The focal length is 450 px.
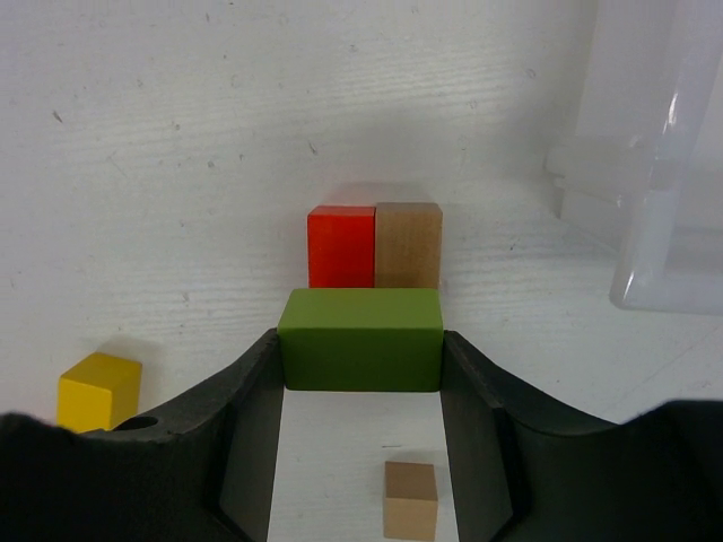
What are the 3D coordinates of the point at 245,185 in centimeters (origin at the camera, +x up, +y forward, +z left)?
(3.9, 18.7, 5.3)

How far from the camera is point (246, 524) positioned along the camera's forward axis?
94mm

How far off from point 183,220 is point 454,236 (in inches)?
4.62

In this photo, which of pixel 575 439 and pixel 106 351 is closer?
pixel 575 439

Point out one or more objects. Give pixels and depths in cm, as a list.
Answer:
- red block [341,245]: 16.9 cm
- green block [362,335]: 13.4 cm

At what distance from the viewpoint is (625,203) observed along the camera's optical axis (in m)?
0.111

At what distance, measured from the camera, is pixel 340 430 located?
22.2 centimetres

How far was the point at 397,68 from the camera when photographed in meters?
0.170

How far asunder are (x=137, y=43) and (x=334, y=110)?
81 mm

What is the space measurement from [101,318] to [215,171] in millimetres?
93

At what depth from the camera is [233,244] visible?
0.195 meters

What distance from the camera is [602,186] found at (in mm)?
121

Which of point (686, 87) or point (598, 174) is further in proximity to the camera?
point (598, 174)

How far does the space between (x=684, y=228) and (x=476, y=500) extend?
15.4cm

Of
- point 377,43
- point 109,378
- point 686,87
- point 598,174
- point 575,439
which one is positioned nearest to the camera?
point 575,439

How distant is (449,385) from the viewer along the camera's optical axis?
5.07 inches

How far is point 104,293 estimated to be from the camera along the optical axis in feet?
0.673

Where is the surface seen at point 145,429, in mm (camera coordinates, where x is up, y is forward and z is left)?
(-23, 68, 35)
